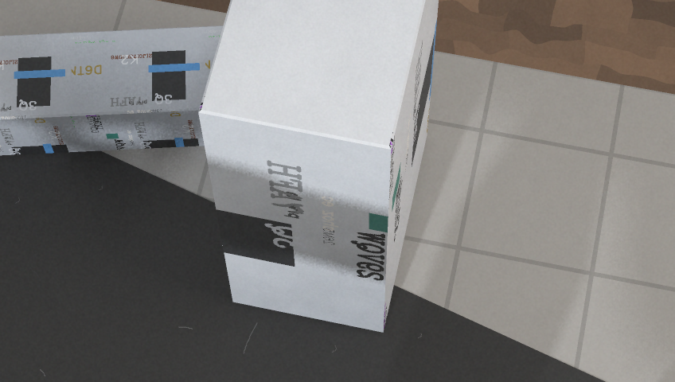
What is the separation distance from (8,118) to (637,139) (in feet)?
0.883

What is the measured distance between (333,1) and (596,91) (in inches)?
8.43

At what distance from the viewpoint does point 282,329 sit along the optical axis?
698 millimetres

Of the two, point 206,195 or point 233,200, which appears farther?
point 206,195

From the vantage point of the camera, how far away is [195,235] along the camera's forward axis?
0.716 metres

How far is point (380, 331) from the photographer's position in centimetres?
69.5

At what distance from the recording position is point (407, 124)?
59.4 centimetres

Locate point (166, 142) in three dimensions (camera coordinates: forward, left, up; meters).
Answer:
(0.728, 0.074, 0.021)

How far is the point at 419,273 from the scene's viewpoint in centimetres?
70.8

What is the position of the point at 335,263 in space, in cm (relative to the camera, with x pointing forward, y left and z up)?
(63.9, 0.1, -2.7)

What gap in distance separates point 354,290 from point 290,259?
31 mm

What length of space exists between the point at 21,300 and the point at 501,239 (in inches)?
7.98

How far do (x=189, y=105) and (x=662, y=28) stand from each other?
1.173 m

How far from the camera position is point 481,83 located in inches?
29.36

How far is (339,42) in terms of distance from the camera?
1.830ft

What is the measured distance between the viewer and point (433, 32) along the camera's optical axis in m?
0.640

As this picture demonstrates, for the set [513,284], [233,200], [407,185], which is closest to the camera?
[233,200]

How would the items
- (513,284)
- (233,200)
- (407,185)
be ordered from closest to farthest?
(233,200)
(407,185)
(513,284)

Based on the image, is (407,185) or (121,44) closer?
(407,185)

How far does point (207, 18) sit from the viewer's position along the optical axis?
2.498 feet

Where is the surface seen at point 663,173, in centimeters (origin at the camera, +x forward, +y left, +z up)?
(72.6, -14.0, 0.7)

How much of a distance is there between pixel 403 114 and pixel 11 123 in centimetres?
21.0

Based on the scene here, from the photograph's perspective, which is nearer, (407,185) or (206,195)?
(407,185)
